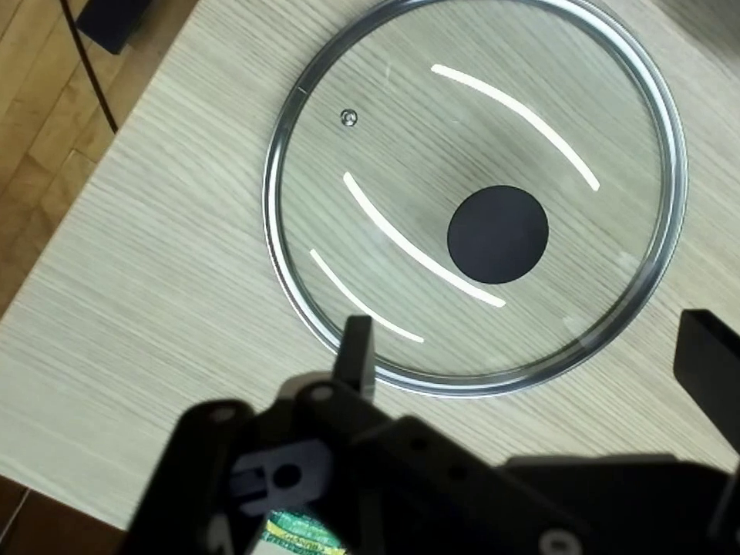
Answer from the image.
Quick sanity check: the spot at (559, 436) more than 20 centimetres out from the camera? yes
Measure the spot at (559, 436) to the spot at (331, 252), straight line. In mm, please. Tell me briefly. distance from the spot at (559, 436) to the spot at (331, 252) is roughly 233 millimetres
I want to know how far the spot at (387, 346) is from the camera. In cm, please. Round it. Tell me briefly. The spot at (387, 346) has a depth from the camera of 41 centimetres.
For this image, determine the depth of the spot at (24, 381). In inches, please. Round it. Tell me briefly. The spot at (24, 381) appears at a camera distance of 16 inches.
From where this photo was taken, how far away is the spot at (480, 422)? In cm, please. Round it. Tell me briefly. The spot at (480, 422) sits 43 centimetres from the camera.
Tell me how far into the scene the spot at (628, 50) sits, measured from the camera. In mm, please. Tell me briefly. Looking through the camera, the spot at (628, 50) is about 336 millimetres away.
